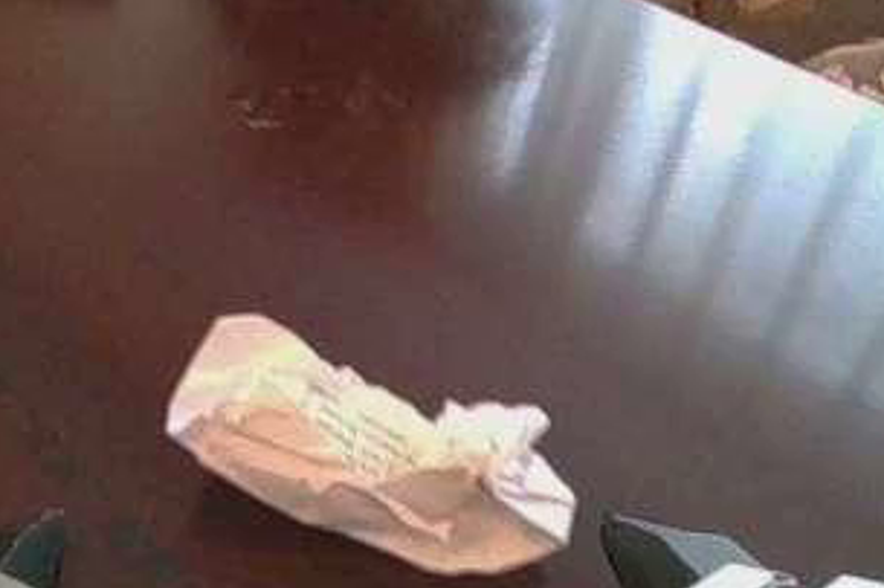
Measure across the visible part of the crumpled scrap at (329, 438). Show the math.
Actual size ≈ 8.2 cm
Edges: (174, 387), (572, 520)
Size in the image = √((572 − 174)² + (520 − 387)²) = 420 px
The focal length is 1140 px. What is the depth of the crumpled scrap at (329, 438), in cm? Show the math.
Distance = focal length × actual size / size in the image = 1140 × 8.2 / 420 = 22.3 cm
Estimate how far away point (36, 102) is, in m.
0.371
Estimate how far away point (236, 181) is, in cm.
34.7
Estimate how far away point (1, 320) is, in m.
0.273
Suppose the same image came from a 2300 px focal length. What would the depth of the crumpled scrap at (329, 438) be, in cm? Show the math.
Distance = focal length × actual size / size in the image = 2300 × 8.2 / 420 = 44.9 cm
